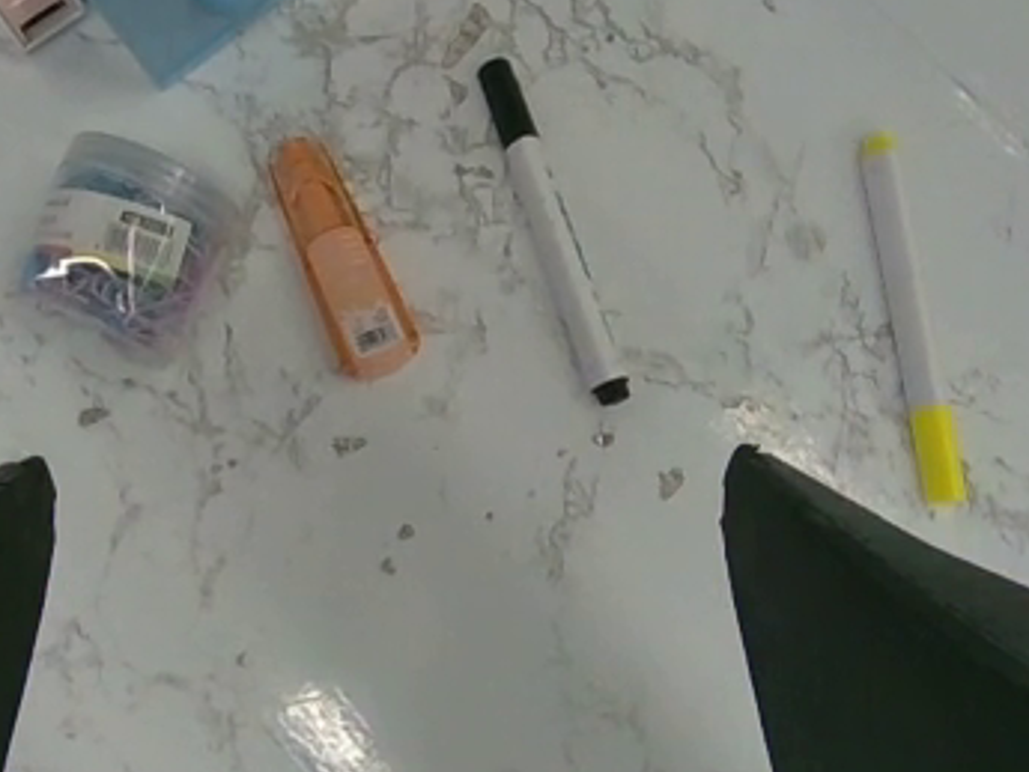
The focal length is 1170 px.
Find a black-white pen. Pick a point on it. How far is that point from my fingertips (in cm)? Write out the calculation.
Where the fingertips would meet: at (382, 484), depth: about 14.9 cm
Black-white pen: at (562, 257), depth: about 38.1 cm
Ahead = object depth - fingertip depth = 38.1 - 14.9 = 23.2 cm
Right of the fingertips: about 5.6 cm
Down from the fingertips: about -4.5 cm
Distance = sqrt(ahead^2 + right^2 + down^2) = sqrt(23.2^2 + 5.6^2 + (-4.5)^2) = 24.3 cm
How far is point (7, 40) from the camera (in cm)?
41.7
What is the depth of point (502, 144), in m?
0.395
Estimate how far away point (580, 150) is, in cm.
39.8
